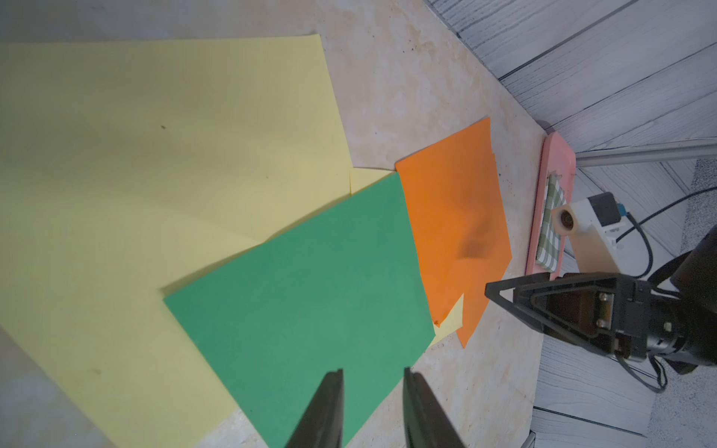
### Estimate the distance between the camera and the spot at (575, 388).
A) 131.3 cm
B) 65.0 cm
B

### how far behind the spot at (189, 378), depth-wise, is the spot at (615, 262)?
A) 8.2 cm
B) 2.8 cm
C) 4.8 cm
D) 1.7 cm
A

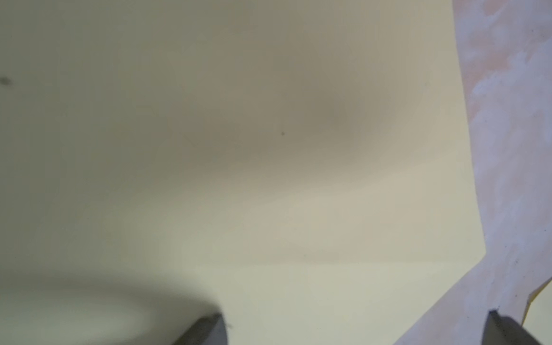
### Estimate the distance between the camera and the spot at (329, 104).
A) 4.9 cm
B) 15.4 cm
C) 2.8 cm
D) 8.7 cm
D

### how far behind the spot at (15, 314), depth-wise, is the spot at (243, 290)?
2.1 cm

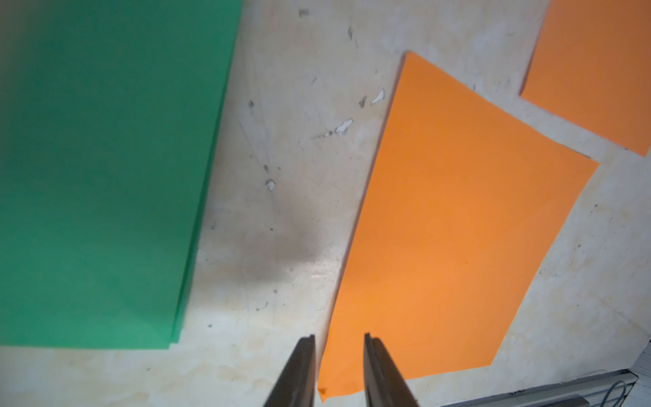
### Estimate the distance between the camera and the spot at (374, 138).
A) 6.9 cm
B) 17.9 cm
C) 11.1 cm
C

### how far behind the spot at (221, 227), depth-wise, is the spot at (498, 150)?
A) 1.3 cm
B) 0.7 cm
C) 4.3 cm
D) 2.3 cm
C

